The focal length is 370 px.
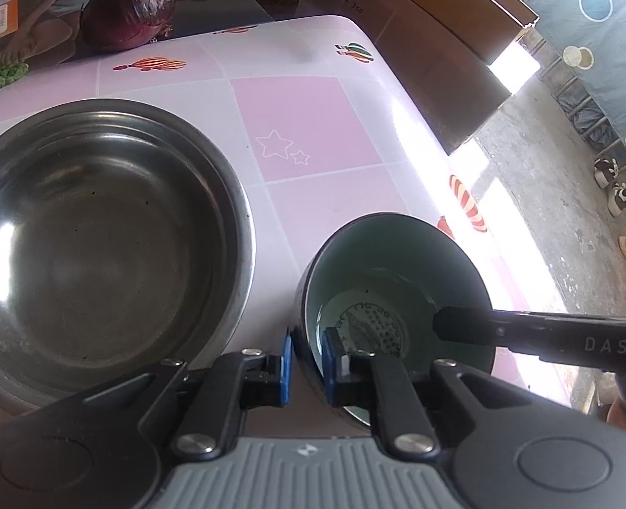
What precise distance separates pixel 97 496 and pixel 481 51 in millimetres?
833

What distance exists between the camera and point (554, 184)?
1.320m

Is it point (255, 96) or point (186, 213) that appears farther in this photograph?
point (255, 96)

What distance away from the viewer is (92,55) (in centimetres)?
28.9

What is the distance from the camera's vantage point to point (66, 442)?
0.053 metres

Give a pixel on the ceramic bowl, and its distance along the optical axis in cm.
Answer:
(394, 279), 19.9 cm

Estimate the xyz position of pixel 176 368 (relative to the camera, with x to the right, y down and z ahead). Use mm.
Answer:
(-34, 29, 85)

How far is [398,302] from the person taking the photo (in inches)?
7.77

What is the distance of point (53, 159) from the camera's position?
166 millimetres

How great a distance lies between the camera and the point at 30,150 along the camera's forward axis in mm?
154

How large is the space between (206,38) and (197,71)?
0.322 ft

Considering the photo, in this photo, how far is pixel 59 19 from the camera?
30.0 cm

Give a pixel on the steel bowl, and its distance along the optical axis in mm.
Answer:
(93, 239), 184 mm

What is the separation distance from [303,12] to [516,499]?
1.044 metres

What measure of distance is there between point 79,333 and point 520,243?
121.6 cm

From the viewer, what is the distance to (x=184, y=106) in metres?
0.243

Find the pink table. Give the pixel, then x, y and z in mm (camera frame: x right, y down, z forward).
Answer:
(303, 121), at (-7, -104, 276)

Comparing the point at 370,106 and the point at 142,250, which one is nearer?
the point at 142,250

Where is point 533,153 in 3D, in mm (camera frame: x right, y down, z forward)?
(954, -429, 1346)
